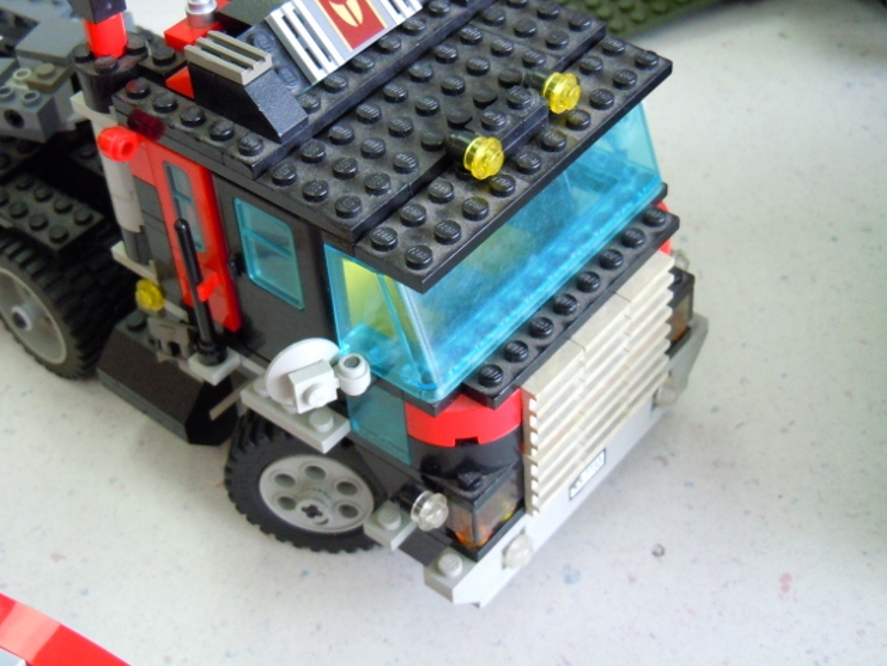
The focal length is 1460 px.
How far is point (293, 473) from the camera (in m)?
0.317
